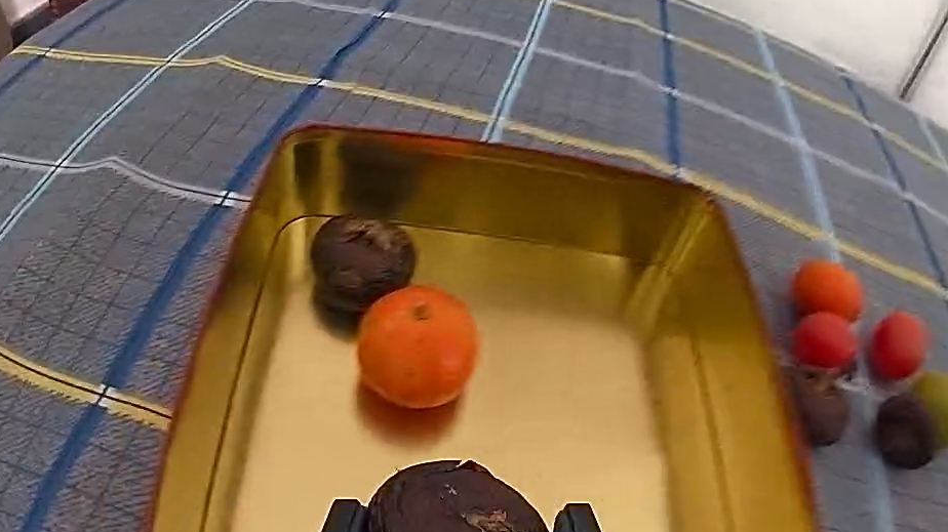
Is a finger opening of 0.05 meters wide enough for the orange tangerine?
Yes
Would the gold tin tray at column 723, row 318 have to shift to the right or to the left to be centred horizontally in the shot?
left
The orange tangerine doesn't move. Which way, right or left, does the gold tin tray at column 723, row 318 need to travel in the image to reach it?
left
